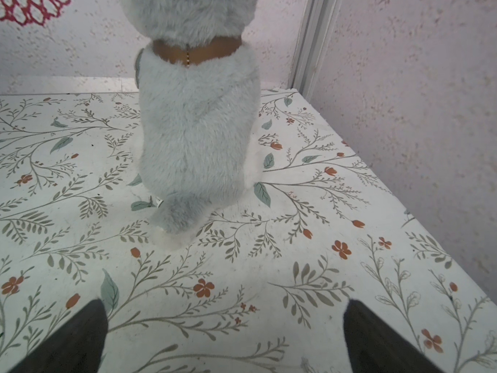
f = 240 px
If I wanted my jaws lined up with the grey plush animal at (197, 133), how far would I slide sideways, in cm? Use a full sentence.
Lining my fingers up with the grey plush animal at (197, 133) takes a sideways move of 2.4 cm to the left.
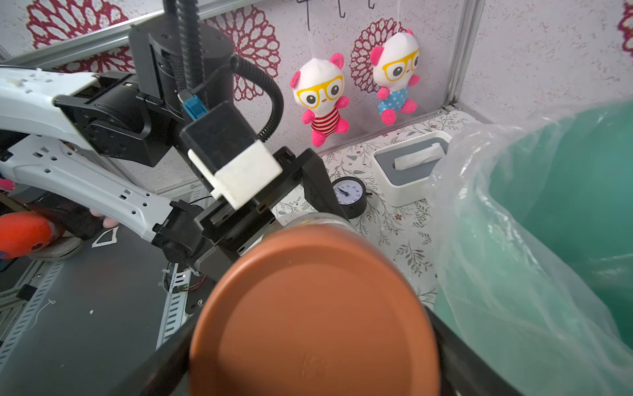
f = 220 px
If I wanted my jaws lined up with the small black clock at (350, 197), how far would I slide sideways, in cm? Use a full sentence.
Lining my fingers up with the small black clock at (350, 197) takes a sideways move of 7.6 cm to the right.
